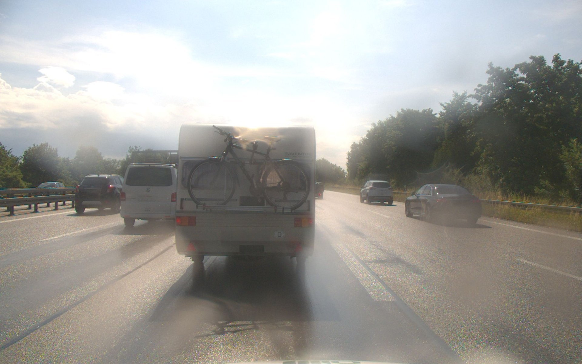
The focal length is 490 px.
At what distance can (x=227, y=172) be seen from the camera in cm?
720

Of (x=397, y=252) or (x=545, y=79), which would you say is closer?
(x=397, y=252)

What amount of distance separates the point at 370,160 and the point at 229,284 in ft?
204

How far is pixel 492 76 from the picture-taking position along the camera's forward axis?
31833 millimetres

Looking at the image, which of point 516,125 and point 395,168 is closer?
point 516,125

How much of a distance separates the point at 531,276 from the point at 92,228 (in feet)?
40.5

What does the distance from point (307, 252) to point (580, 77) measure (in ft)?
92.3

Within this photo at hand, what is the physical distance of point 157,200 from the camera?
49.2ft

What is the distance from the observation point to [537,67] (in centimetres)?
3044

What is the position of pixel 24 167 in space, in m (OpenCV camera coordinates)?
(-40.69, -1.59, 73.30)

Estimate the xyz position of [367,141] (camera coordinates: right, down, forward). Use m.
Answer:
(10.20, -5.08, 69.31)

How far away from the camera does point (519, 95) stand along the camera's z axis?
29.6 metres

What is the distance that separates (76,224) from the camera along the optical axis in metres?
16.6

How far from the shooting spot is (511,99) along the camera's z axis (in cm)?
3038

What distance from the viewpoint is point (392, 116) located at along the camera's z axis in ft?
192

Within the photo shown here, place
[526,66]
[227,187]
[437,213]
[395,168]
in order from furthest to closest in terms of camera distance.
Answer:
1. [395,168]
2. [526,66]
3. [437,213]
4. [227,187]

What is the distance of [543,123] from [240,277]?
29683 millimetres

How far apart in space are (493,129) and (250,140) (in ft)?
87.2

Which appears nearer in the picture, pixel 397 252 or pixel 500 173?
pixel 397 252

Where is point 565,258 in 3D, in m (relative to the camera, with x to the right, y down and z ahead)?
(5.64, 1.59, 10.22)

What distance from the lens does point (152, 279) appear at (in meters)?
7.42

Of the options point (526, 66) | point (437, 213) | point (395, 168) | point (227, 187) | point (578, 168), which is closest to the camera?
point (227, 187)

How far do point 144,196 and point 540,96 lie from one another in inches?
1020
